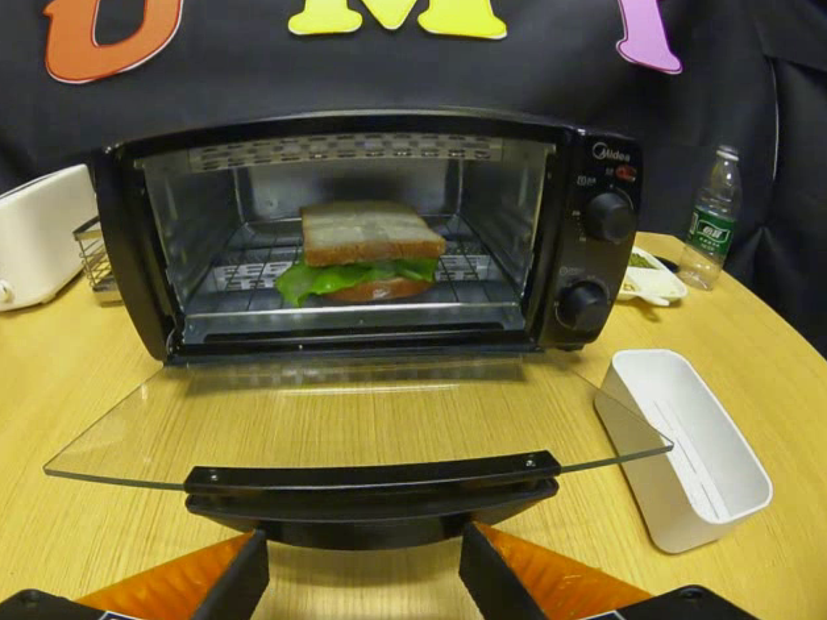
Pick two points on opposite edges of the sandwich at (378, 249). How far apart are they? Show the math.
Real span: about 9.7 cm
Edge pixels: (303, 254), (445, 246)
Span in the image = sqrt((445 - 303)^2 + (254 - 246)^2) = 142 px
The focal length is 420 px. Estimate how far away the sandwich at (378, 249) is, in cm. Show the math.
Distance = focal length * real span / span in the image = 420 * 9.7 / 142 = 28.7 cm
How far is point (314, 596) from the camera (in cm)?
16.7
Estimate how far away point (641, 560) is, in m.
0.164
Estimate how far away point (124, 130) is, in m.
0.505
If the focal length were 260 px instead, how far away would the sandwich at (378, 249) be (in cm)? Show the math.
Distance = focal length * real span / span in the image = 260 * 9.7 / 142 = 17.8 cm
